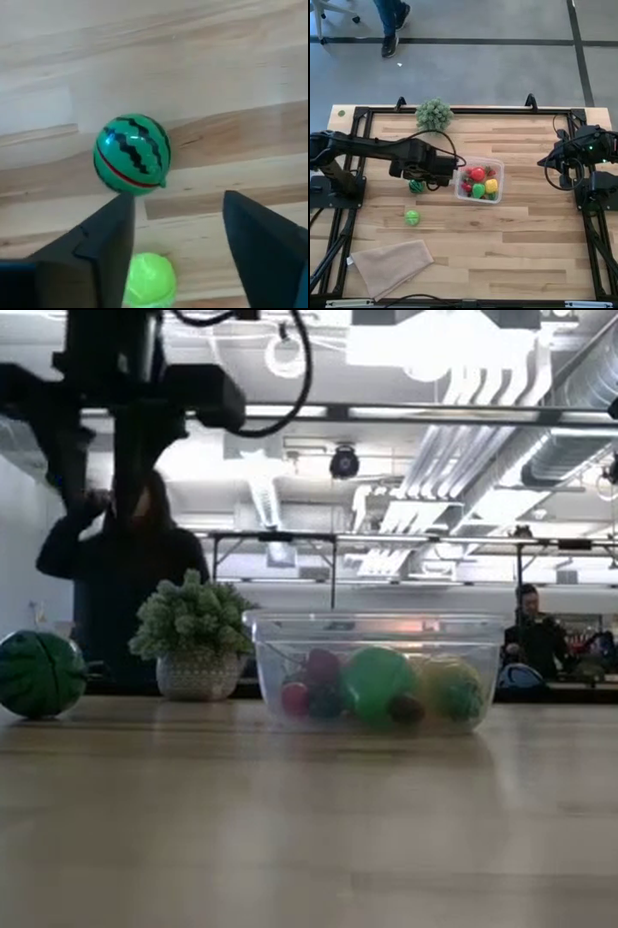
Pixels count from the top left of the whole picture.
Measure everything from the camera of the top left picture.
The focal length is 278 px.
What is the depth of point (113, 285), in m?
0.074
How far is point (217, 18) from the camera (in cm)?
22.6
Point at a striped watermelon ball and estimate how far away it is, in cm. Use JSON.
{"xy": [132, 154], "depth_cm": 20.3}
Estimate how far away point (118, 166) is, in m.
0.203
